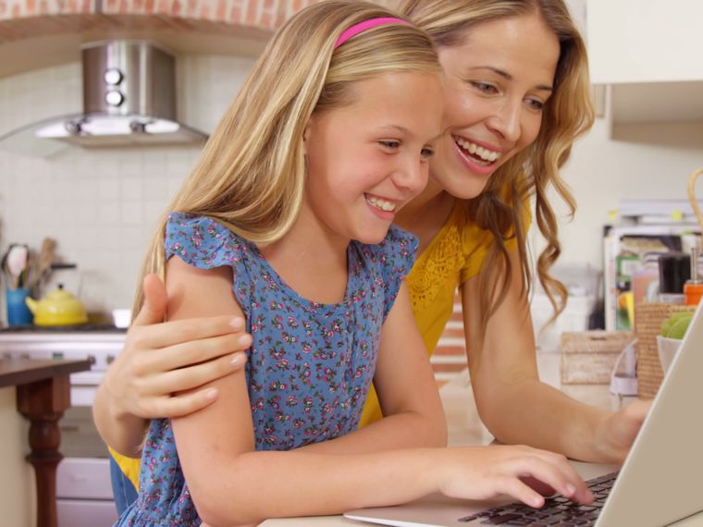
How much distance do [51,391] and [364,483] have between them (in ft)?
6.87

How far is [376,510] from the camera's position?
2.37 feet

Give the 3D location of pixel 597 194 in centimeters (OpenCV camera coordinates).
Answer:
(79, -22, 302)

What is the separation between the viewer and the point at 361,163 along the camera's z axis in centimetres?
90

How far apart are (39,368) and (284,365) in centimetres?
176

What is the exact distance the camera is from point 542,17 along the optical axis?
118 cm

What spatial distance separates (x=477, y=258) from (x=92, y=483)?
2.69m

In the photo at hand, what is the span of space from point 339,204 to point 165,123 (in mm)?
3640

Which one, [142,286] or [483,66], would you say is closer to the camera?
[142,286]

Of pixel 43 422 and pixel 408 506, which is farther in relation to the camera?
pixel 43 422

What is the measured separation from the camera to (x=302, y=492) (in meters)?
0.73

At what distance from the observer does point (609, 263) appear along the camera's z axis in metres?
2.67

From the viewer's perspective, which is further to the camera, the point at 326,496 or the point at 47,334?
the point at 47,334

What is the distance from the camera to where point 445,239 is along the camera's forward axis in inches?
53.9

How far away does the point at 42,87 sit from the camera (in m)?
4.98

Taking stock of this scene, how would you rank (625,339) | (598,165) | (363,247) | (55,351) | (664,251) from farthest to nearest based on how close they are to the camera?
(55,351) → (598,165) → (664,251) → (625,339) → (363,247)

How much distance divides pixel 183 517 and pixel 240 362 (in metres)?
0.19

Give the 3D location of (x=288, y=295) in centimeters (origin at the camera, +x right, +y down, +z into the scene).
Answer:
(-6, 3, 94)

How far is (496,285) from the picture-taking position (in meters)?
1.32

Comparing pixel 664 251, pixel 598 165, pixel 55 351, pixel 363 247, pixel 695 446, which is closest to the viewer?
pixel 695 446

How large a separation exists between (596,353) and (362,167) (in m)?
1.04

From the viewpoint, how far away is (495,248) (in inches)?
52.9

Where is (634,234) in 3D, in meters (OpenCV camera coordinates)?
(0.81, -0.08, 2.68)
